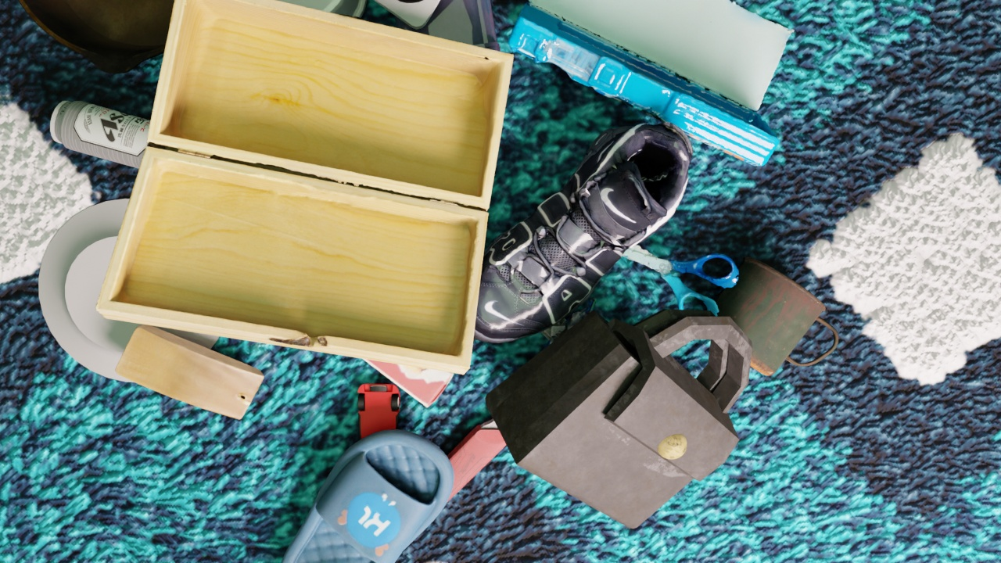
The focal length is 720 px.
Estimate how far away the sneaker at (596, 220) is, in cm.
59.7
